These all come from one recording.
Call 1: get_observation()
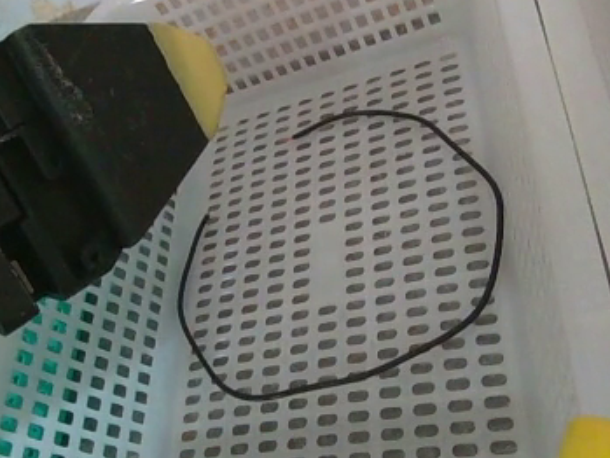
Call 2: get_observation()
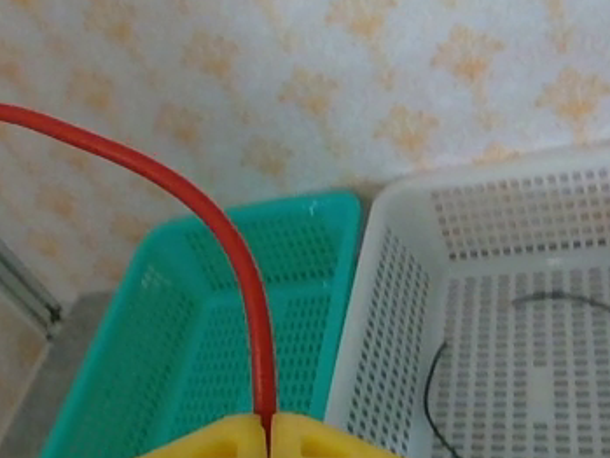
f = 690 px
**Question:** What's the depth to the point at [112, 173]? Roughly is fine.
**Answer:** 74 centimetres

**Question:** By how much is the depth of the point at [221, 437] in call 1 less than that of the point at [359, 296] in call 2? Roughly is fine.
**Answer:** 23 centimetres

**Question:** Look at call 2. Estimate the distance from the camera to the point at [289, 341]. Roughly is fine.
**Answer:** 71 centimetres

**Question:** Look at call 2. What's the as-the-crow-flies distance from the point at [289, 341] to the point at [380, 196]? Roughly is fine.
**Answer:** 18 centimetres

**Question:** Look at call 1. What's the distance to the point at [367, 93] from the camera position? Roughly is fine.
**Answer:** 43 centimetres

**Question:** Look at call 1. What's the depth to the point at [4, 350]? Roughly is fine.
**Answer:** 31 centimetres

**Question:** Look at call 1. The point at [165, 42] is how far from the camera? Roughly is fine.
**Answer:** 18 centimetres

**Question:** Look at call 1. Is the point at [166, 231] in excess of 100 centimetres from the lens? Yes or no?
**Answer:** No

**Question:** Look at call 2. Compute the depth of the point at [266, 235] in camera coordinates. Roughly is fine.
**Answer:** 73 centimetres

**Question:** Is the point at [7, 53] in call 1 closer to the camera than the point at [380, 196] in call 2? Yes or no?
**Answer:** Yes

